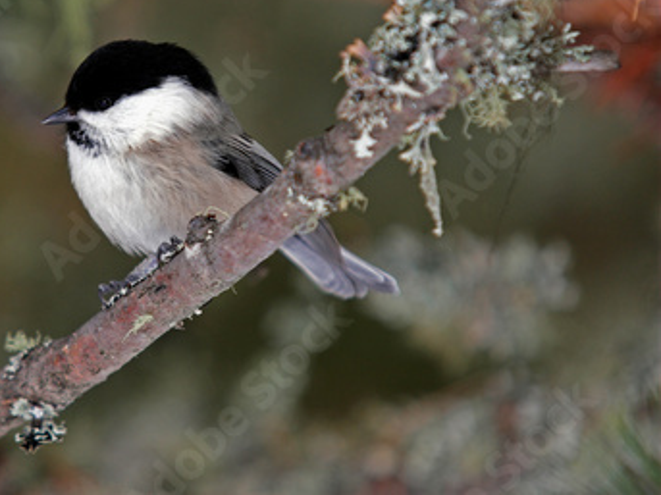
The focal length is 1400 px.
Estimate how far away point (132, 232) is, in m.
0.373
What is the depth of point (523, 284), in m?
0.414
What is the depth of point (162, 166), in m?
0.365
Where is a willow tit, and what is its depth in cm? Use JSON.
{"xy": [178, 160], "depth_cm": 36.7}
